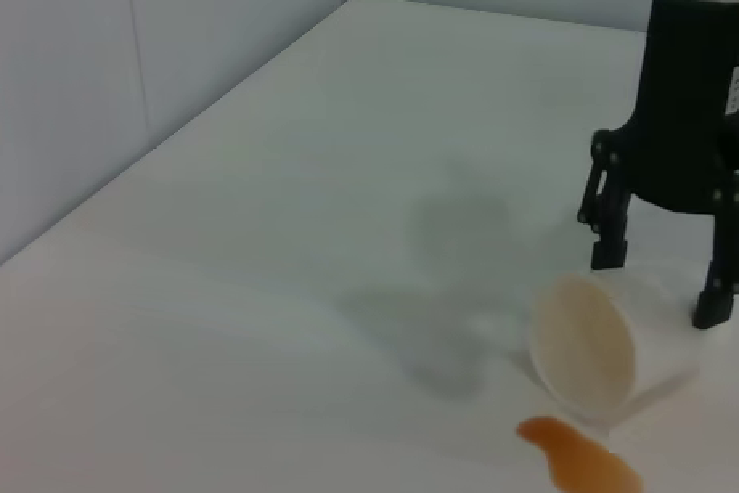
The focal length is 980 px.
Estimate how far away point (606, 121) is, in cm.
76.3
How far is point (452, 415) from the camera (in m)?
0.47
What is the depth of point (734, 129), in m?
0.42
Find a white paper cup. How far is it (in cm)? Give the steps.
Position in the image: (616, 341)
Opposite edges: (556, 396), (671, 282)
Span in pixels = sqrt((671 - 556)**2 + (396 - 282)**2) = 162 px
True span ~ 7.9 cm
Distance from the camera = focal length * true span / span in pixels = 980 * 7.9 / 162 = 47.8 cm
